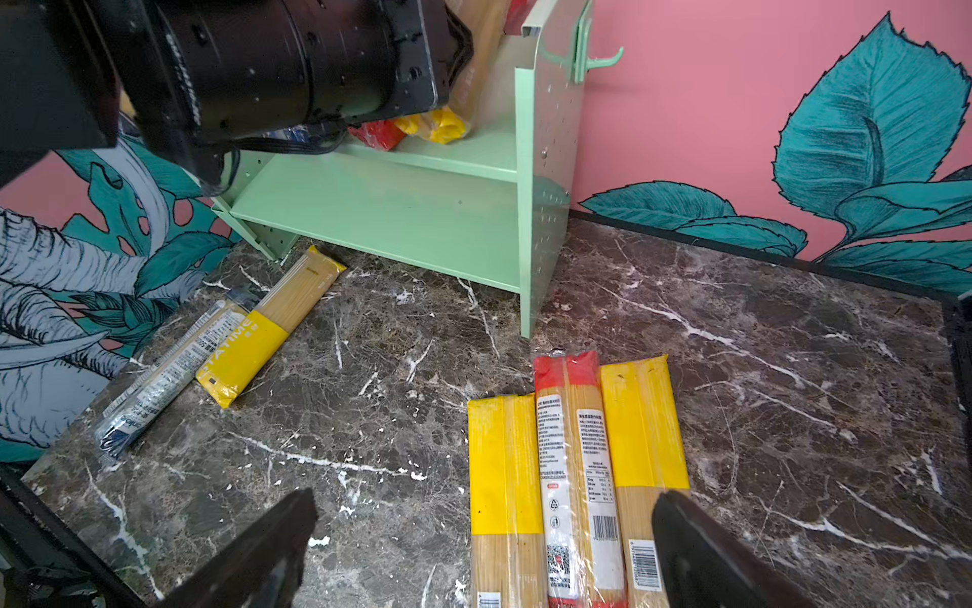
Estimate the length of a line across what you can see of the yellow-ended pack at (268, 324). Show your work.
Actual size ≈ 6.9 cm
Edge pixels: (252, 311), (285, 338)
Size in pixels = √((285 − 252)² + (338 − 311)²) = 43 px
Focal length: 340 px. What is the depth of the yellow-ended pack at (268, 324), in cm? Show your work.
Depth = focal length × actual size / size in pixels = 340 × 6.9 / 43 = 54.6 cm
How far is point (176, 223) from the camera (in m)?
0.635
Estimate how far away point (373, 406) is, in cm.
48.2
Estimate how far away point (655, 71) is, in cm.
42.7
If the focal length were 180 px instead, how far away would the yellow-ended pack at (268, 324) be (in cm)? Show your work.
Depth = focal length × actual size / size in pixels = 180 × 6.9 / 43 = 28.9 cm
